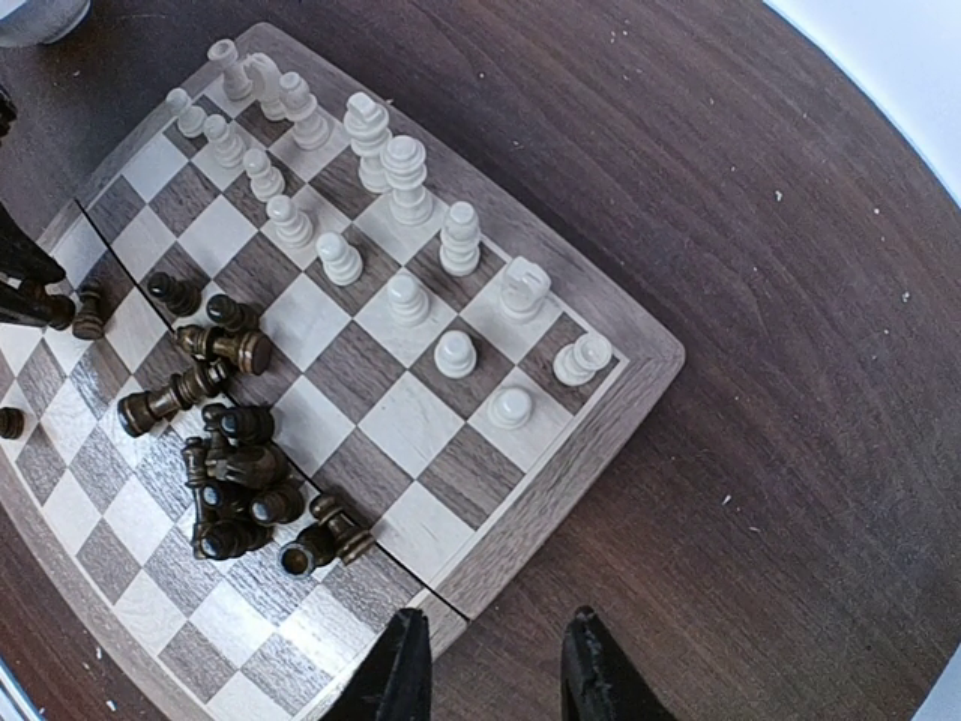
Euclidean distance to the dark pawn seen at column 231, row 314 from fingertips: 145mm.
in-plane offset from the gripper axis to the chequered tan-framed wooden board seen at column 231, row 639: Left: 109mm, down: 90mm.
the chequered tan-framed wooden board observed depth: 172mm.
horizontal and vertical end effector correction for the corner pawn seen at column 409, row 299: Left: 32mm, up: 31mm.
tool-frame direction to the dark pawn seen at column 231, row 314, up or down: Up.
